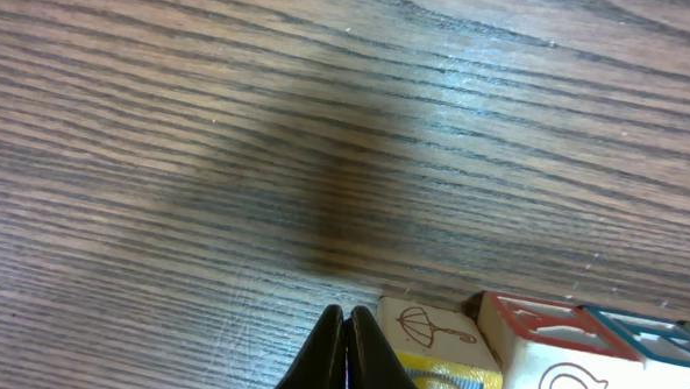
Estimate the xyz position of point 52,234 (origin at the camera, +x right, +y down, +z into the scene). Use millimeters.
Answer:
(-97, 13, 124)

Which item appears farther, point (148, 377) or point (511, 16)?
point (148, 377)

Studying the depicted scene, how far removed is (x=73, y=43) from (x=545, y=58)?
5.57 inches

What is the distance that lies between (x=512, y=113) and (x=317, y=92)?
0.058m

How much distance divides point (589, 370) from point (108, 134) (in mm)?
148

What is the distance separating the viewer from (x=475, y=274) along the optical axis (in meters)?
0.117

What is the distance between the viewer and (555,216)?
113 millimetres

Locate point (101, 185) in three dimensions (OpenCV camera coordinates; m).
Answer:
(-0.079, -0.003, 0.121)

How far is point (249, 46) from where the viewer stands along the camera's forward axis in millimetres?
111

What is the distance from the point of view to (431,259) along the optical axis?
0.117 metres

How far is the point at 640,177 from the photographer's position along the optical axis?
0.110m

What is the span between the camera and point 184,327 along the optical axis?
0.126m

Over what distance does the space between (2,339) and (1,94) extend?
84 millimetres

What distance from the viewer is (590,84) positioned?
107mm

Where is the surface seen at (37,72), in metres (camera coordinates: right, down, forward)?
(-0.097, -0.038, 0.117)

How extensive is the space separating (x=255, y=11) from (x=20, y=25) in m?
0.074

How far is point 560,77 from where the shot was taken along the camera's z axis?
107 mm

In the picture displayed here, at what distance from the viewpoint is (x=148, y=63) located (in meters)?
0.114

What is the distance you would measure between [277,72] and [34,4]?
78mm

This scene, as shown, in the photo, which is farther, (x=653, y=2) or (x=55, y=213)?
(x=55, y=213)
